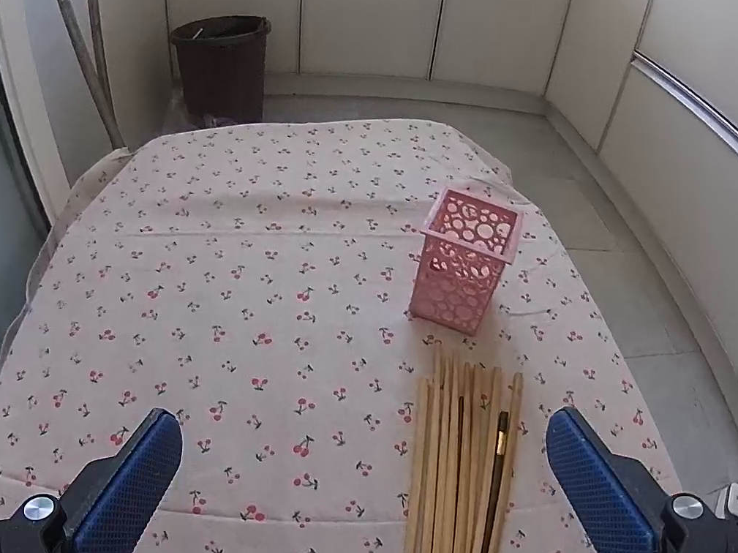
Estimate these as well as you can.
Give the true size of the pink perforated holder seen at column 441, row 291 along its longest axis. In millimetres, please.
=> 121 mm
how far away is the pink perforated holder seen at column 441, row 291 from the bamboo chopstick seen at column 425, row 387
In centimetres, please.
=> 8.4 cm
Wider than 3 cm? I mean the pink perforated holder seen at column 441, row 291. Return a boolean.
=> true
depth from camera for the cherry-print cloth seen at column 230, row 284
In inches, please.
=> 16.9 in
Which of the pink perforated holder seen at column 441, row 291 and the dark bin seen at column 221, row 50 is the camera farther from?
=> the dark bin
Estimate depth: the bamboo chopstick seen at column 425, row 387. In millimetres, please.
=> 367 mm
